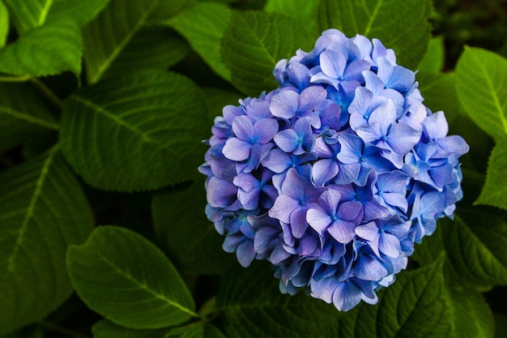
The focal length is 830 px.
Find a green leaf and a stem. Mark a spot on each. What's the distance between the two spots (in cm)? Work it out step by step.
Green leaf: pixel (134, 131), depth ≈ 52.9 cm
Stem: pixel (46, 91), depth ≈ 57.3 cm
Difference across the image ≈ 7.3 cm
Depth difference = 57.3 - 52.9 = 4.4 cm
Straight-line distance = sqrt(difference across the image^2 + depth difference^2) = sqrt(7.3^2 + 4.4^2) = 8.5 cm
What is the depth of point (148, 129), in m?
0.528
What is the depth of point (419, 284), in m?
0.448
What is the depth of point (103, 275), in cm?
48.8
